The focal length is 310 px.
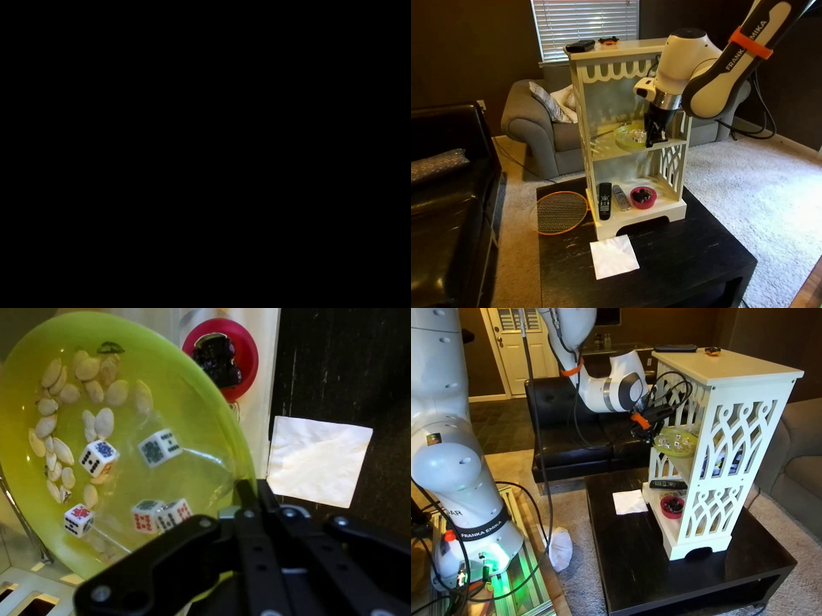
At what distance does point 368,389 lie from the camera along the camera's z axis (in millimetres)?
540

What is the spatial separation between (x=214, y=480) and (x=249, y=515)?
2.56 inches

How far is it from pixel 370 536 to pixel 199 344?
412 millimetres

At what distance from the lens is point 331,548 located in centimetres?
9.8

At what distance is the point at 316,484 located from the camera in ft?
2.030

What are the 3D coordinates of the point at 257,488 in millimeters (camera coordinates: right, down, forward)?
(25, 13, 155)

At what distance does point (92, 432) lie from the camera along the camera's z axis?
21.0 cm

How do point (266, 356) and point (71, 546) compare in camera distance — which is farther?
point (266, 356)

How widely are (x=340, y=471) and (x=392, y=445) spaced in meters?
0.095

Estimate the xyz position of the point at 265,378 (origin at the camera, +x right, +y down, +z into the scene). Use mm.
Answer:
(93, -131, 497)

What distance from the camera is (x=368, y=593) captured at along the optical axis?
7.6 centimetres

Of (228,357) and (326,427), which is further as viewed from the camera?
(326,427)

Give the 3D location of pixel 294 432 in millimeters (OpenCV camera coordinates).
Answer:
(165, -56, 597)

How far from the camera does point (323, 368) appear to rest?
1.811 ft

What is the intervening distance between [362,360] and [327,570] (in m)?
0.534

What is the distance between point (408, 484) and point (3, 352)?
25.05 inches

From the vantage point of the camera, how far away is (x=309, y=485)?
62.4 cm

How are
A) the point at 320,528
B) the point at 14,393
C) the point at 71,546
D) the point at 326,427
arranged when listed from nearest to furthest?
the point at 320,528 < the point at 14,393 < the point at 71,546 < the point at 326,427

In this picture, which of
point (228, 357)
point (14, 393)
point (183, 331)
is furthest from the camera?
point (183, 331)

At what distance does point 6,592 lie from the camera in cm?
33.1

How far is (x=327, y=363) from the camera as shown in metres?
0.548

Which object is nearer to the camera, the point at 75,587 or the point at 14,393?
the point at 14,393

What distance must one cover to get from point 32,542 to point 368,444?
54.3cm
